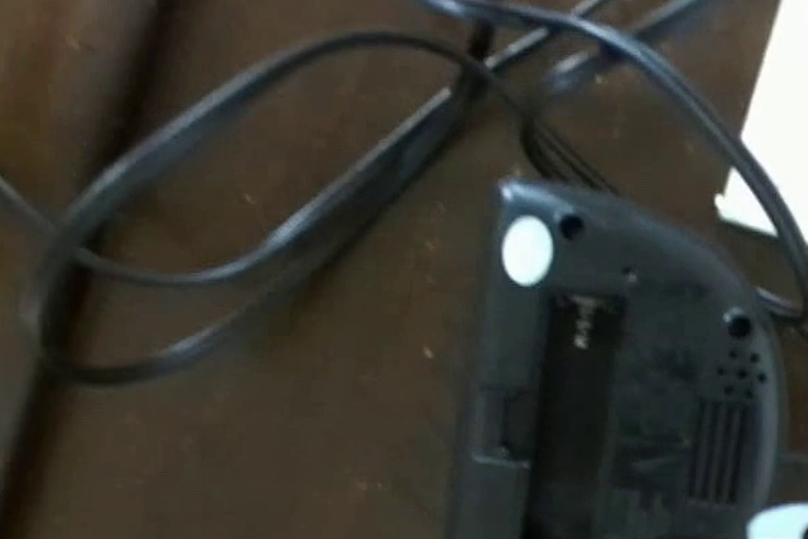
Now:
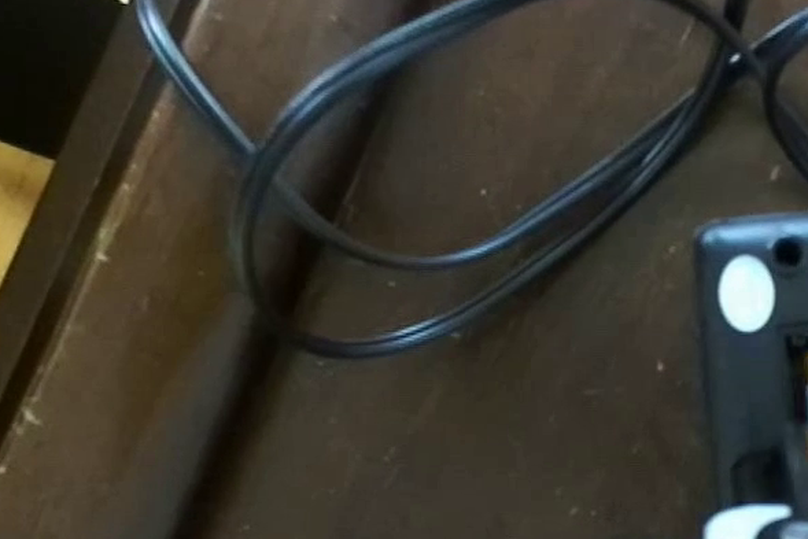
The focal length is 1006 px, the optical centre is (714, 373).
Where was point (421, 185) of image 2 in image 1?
[188, 196]
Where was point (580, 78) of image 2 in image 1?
[330, 89]
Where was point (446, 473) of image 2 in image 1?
[241, 459]
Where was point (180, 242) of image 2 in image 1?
out of view
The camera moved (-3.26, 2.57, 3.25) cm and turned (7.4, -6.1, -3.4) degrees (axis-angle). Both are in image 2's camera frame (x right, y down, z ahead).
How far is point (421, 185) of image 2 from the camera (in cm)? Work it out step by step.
Match in image 1: (188, 196)
Lens distortion: small
With the camera's turn undone = (188, 196) rotated by (-7.4, 6.1, 3.4) degrees = (331, 307)
Parallax in y = 307 − 185 = 122 px
Pixels from centre = 307 − 373 = -66 px
Depth = (focal length × move down − pixels from centre × move ahead) / parallax = (1006 × 2.57 − (-66) × 3.25) / 122 = (2585.42 − (-214.5)) / 122 = 2799.92 / 122 = 23.0 cm
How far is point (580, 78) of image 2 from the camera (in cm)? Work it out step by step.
Match in image 1: (330, 89)
Lens distortion: small
With the camera's turn undone = (330, 89) rotated by (-7.4, 6.1, 3.4) degrees = (470, 214)
Parallax in y = 214 − 78 = 136 px
Pixels from centre = 214 − 373 = -159 px
Depth = (focal length × move down − pixels from centre × move ahead) / parallax = (1006 × 2.57 − (-159) × 3.25) / 136 = (2585.42 − (-516.75)) / 136 = 3102.17 / 136 = 22.8 cm
